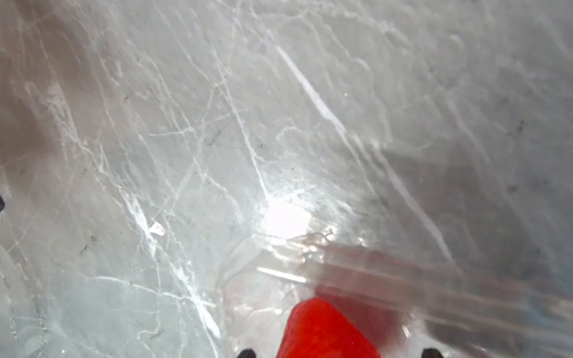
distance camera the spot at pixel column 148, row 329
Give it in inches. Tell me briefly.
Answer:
Roughly 6.8 inches.
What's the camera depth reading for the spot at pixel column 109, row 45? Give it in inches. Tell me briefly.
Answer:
Somewhere near 5.5 inches.
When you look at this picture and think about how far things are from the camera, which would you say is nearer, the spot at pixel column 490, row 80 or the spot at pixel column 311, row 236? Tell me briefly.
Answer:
Going with the spot at pixel column 490, row 80.
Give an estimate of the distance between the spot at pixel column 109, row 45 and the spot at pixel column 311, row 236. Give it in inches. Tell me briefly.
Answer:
Somewhere around 4.1 inches.
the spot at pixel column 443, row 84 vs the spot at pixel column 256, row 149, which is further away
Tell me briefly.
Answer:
Looks like the spot at pixel column 256, row 149.
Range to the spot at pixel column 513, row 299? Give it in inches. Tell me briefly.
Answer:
3.3 inches.
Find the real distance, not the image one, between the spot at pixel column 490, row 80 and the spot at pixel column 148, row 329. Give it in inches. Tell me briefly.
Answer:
7.1 inches
